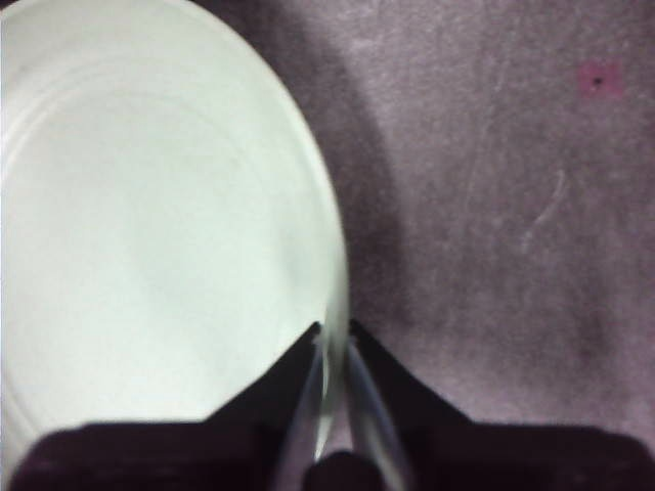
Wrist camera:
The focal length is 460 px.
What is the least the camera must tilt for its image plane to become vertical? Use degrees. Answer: 68 deg
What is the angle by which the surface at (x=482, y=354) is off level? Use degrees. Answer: 0 deg
